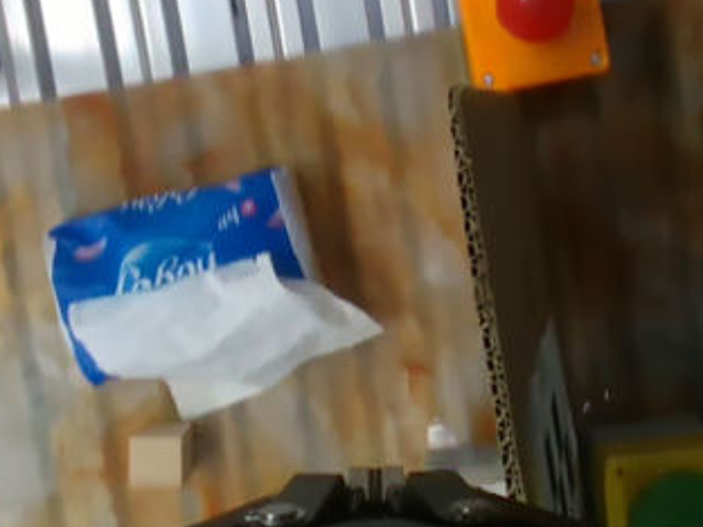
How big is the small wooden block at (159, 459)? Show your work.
Actual size ≈ 3.5 cm
Edge pixels: (159, 426), (159, 487)
Size in pixels = 487 - 426 = 61 px
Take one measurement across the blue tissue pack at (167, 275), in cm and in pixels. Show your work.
Actual size ≈ 14.2 cm
Edge pixels: (60, 310), (304, 232)
Size in pixels = √((304 - 60)² + (310 - 232)²) = 256 px
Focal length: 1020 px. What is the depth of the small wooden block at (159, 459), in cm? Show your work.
Distance = focal length × actual size / size in pixels = 1020 × 3.5 / 61 = 58.5 cm
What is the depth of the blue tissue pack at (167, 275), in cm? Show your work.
Distance = focal length × actual size / size in pixels = 1020 × 14.2 / 256 = 56.6 cm
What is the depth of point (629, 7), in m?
0.603
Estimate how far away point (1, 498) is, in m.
0.623
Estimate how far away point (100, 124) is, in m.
0.608
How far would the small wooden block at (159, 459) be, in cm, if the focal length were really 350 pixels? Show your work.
Distance = focal length × actual size / size in pixels = 350 × 3.5 / 61 = 20.1 cm
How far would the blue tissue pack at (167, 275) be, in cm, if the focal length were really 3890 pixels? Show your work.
Distance = focal length × actual size / size in pixels = 3890 × 14.2 / 256 = 215.8 cm
